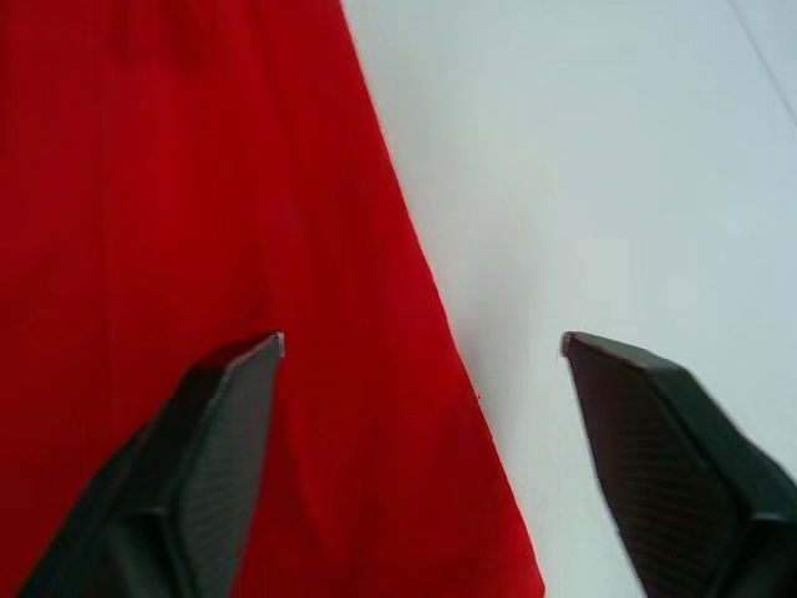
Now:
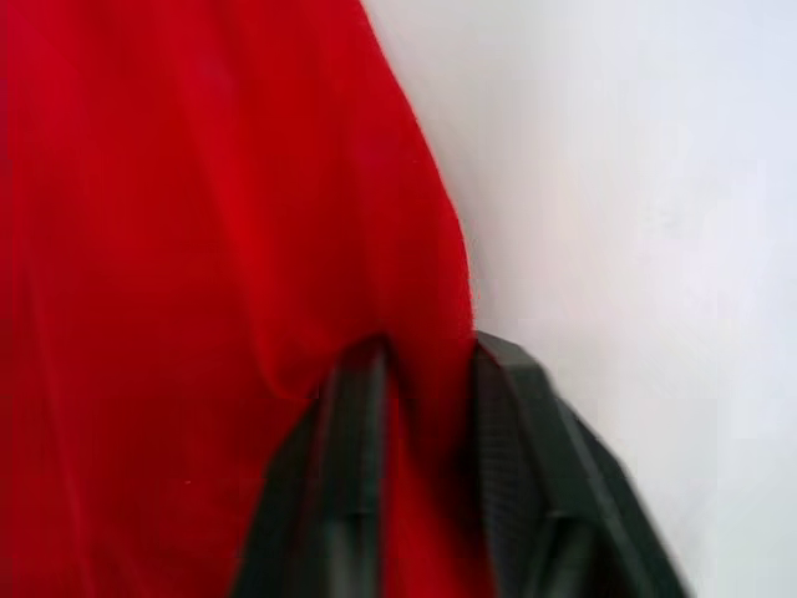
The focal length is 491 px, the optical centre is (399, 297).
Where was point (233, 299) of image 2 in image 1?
[311, 398]
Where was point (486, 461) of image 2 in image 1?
on the gripper
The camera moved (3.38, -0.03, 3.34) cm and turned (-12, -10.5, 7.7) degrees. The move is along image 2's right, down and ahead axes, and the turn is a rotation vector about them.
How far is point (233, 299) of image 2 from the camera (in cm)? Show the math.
In image 1: (311, 398)
Lens distortion: small
With the camera's turn undone = (311, 398) rotated by (12, 10.5, -7.7) degrees = (410, 298)
Shift in x = 410 − 233 = 177 px
Pixels from centre = 410 − 399 = 11 px
Depth = (focal length × move right − pixels from centre × move ahead) / shift = (491 × 3.38 − 11 × 3.34) / 177 = (1659.58 − 36.74) / 177 = 1622.84 / 177 = 9.2 cm
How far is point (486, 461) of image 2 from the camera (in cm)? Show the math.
In image 1: it moves with the camera, so can't triangulate
Depth ≈ 7.4 cm
